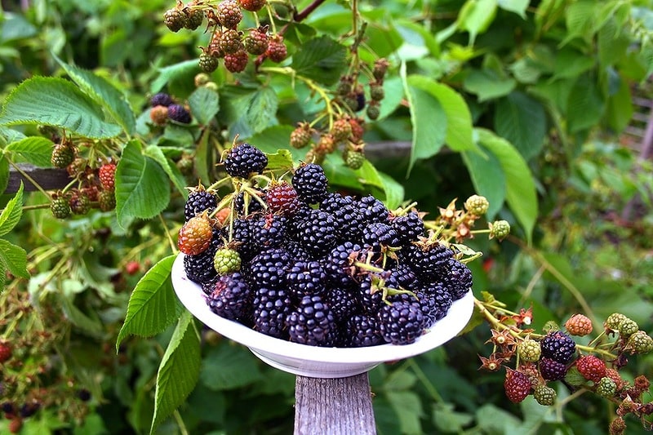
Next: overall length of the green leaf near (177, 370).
7.6 cm.
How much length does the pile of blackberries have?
15.1 cm.
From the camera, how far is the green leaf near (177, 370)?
45.0 cm.
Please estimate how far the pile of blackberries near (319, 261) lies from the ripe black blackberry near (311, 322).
4.2 cm.
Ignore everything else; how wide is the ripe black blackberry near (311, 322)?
2.4 cm.
